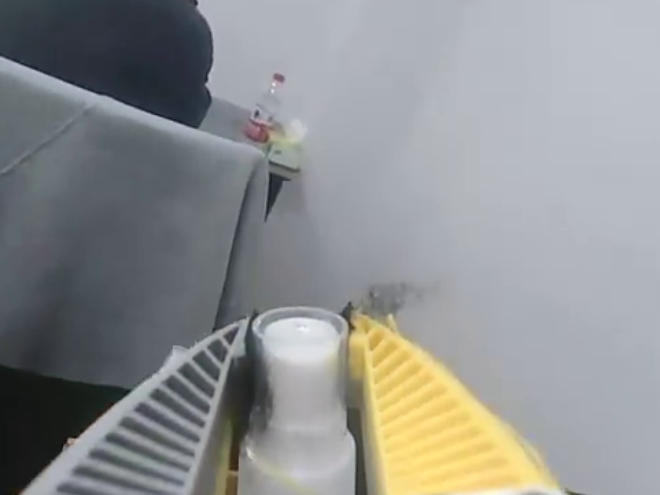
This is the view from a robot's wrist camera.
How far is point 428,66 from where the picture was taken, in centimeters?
171.7 centimeters.
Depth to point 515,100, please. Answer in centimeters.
136.9 centimeters.
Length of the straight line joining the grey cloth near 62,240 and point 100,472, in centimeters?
69.4 centimeters.
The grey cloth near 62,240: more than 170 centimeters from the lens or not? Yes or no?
No.
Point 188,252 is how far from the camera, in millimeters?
768 millimeters.
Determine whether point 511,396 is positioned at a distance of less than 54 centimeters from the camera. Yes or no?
No.
